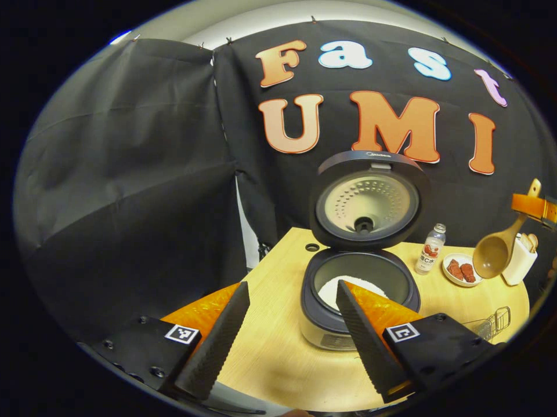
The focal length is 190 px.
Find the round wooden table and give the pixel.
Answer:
[288, 359]

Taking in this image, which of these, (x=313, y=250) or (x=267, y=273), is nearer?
(x=267, y=273)

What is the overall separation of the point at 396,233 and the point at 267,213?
853 millimetres

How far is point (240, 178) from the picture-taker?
41.96 inches

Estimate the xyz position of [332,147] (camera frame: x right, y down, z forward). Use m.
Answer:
(0.226, -0.294, 0.720)

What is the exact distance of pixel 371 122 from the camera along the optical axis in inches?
22.64

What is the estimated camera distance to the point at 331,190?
312 millimetres

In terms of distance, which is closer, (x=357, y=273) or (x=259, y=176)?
(x=357, y=273)

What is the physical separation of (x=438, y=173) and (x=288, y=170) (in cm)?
68.9

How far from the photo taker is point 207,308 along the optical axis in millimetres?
95

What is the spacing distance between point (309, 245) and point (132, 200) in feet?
2.371

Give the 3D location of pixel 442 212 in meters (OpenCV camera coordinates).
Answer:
(0.671, 0.016, 0.543)

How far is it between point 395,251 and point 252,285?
1.794ft

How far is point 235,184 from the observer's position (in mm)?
1078

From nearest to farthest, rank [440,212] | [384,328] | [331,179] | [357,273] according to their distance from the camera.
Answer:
[384,328]
[331,179]
[357,273]
[440,212]

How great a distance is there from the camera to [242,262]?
4.174 feet

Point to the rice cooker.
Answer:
(359, 284)

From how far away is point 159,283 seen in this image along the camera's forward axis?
0.619 meters

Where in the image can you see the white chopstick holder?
(520, 264)

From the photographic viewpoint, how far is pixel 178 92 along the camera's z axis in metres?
0.613
